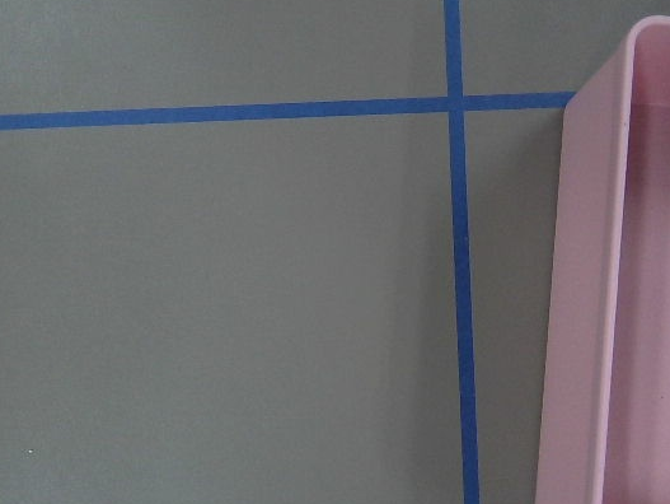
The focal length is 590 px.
Let me know the depth of the spot at <42, 215>. (Unit: centimetres) 38.7
Next, the distance between the spot at <89, 181> and the spot at <305, 26>. (Unit: centimetres) 17.6
In three-dimensional space, how far apart are the spot at <385, 493> and the spot at <109, 28>? (Unit: centimetres) 35.6
depth of the spot at <89, 181>
(Unit: centimetres) 38.8
How far into the scene is the spot at <385, 493>, counting from the camera? (Unit: centimetres) 38.1
the depth at the spot at <571, 134>? (Unit: centimetres) 36.9
From the camera, how far is the spot at <305, 26>? (Unit: centimetres) 39.3
camera to the spot at <109, 28> distance pls
(Unit: centimetres) 39.2
